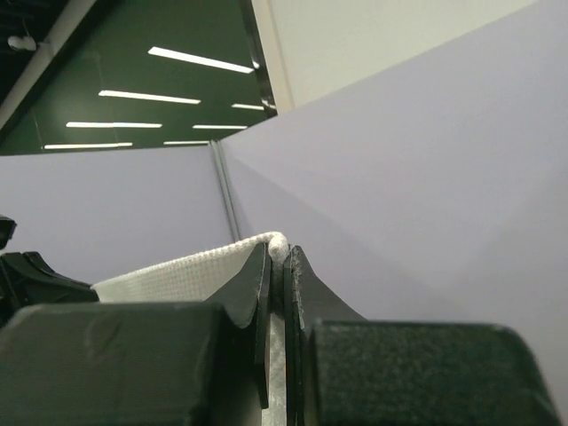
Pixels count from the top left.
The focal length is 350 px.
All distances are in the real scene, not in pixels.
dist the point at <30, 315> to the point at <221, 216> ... 45.1 inches
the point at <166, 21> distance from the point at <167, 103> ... 20.9 inches
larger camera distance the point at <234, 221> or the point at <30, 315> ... the point at <234, 221>
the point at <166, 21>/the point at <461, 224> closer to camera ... the point at <461, 224>
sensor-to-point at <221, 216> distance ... 45.8 inches
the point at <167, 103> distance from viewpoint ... 97.6 inches
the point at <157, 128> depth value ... 102.2 inches
